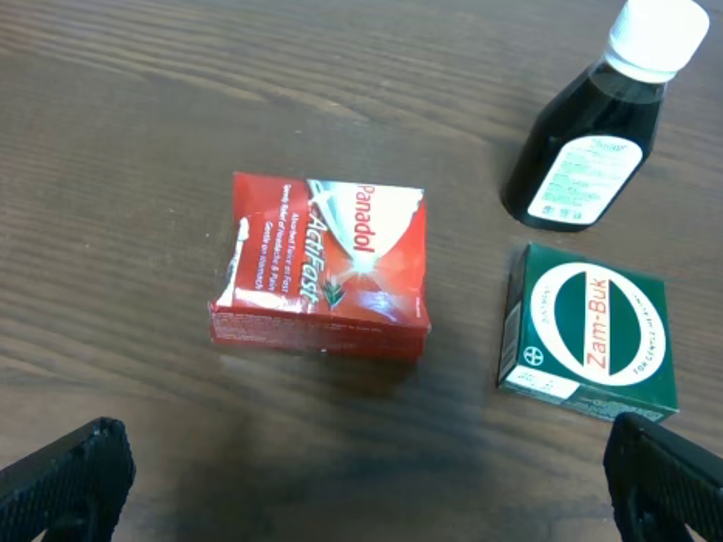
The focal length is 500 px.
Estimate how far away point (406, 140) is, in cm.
28.9
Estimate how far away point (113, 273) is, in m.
0.224
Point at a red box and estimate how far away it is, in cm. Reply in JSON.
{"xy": [322, 267], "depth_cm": 19.7}
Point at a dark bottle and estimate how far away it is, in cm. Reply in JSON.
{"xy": [598, 124], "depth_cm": 20.6}
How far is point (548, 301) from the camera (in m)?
0.207
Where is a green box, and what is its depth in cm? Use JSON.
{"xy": [589, 332], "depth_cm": 20.0}
